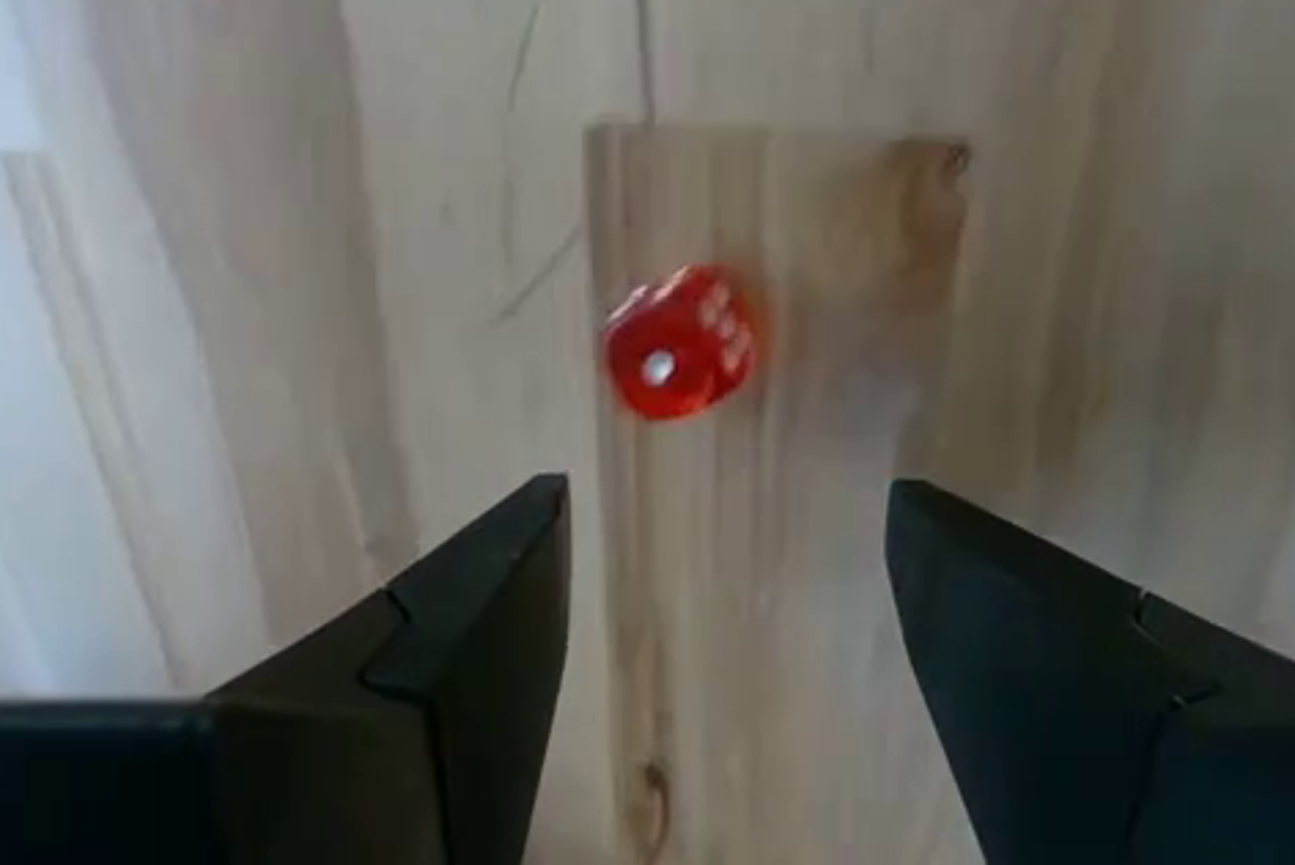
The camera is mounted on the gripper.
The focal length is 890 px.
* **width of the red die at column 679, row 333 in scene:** 1.8cm
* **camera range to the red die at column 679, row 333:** 10.4cm
